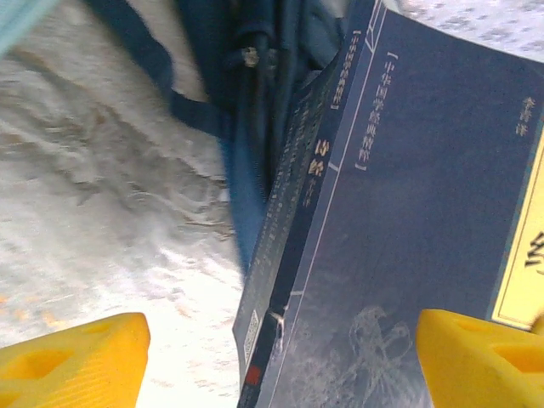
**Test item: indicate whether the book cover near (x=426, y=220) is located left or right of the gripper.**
Right

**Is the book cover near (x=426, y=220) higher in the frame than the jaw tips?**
Yes

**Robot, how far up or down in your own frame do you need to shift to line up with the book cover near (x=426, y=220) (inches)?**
Up: 0.3 inches

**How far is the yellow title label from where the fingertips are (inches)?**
Around 4.3 inches

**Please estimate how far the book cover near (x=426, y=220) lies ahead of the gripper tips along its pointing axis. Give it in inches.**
Around 2.0 inches

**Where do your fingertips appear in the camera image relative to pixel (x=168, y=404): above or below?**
Above

